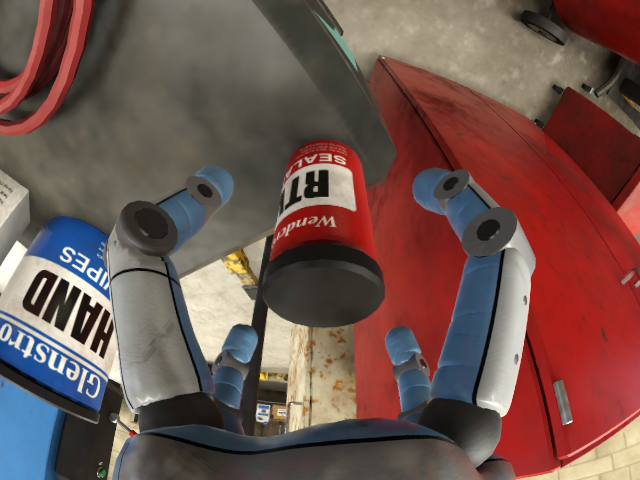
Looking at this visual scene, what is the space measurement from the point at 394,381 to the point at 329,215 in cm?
44.6

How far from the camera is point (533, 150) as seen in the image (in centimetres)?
63.5

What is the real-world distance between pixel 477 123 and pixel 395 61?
0.480m

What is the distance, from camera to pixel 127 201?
213 mm

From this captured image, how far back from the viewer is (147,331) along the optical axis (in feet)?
0.143

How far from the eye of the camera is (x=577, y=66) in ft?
2.709

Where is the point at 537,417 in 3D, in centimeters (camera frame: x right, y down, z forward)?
(19.0, 15.5, 17.7)

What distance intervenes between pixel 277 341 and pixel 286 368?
0.846m

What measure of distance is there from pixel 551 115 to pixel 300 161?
137.5 centimetres

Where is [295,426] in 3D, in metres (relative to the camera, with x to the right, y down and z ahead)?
(-0.076, 0.577, 0.792)

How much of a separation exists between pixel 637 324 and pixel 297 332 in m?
1.050

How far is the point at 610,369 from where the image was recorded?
192 mm

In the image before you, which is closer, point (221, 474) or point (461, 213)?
point (221, 474)

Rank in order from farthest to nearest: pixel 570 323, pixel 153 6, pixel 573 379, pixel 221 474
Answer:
1. pixel 570 323
2. pixel 573 379
3. pixel 153 6
4. pixel 221 474

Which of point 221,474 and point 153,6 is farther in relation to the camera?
point 153,6

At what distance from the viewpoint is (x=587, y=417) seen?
0.153 metres

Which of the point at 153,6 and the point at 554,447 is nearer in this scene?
the point at 153,6

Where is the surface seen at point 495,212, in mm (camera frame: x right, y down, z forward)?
(41, -6, 61)

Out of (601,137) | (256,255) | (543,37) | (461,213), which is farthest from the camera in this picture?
(256,255)

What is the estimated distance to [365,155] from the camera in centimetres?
18.7

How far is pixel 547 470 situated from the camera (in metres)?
0.141

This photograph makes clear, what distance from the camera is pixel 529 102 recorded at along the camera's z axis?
3.326 feet

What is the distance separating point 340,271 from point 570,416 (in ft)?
0.781
